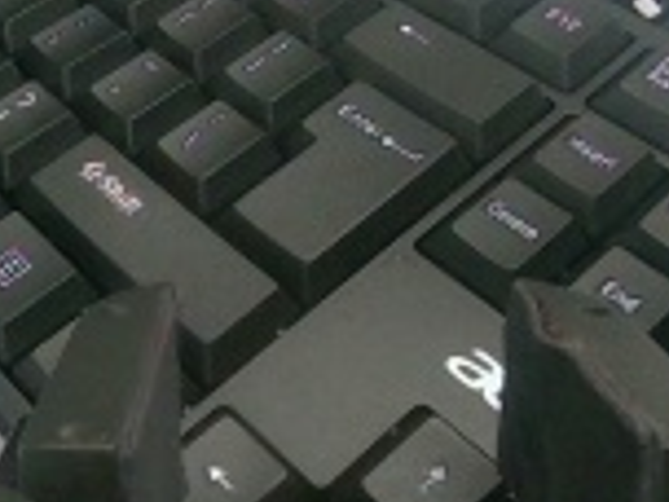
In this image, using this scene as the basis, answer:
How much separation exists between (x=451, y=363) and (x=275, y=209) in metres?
0.035

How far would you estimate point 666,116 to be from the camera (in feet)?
0.508

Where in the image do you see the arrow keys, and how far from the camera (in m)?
(429, 482), 0.119 m

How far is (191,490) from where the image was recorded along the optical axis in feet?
0.388

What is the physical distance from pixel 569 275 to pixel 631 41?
5.1 centimetres

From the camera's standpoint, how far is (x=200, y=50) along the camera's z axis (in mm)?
168

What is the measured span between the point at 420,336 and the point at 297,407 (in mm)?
20

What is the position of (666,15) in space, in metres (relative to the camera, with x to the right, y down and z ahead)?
(0.062, -0.044, 0.187)

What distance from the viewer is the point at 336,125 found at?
15.6 centimetres

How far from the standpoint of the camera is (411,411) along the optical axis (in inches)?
5.04

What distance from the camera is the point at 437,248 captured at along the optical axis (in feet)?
0.474

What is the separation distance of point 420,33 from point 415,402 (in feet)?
0.231

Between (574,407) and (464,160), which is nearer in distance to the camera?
(574,407)

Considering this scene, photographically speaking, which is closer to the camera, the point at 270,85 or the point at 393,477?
the point at 393,477

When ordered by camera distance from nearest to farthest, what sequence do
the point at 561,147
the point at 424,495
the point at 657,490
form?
the point at 657,490 < the point at 424,495 < the point at 561,147

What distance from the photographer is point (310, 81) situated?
0.534ft

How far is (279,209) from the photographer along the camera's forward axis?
14.5cm

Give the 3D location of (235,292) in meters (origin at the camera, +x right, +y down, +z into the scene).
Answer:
(-0.014, 0.006, 0.137)
